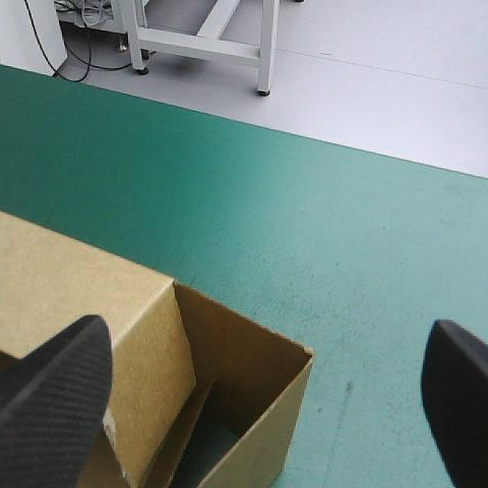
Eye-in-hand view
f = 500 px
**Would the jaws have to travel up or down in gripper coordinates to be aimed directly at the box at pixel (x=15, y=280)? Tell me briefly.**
Go down.

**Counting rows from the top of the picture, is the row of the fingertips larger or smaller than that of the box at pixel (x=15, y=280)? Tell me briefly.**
The row number is larger for the fingertips.

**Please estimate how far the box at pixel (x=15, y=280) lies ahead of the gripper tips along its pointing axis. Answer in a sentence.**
In the gripper's forward direction, the gap from the tips to the box at pixel (x=15, y=280) measures 17.4 centimeters.

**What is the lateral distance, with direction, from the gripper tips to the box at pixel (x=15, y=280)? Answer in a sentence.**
I need to move sideways to line up with the box at pixel (x=15, y=280), and the move is 15.3 centimeters left.

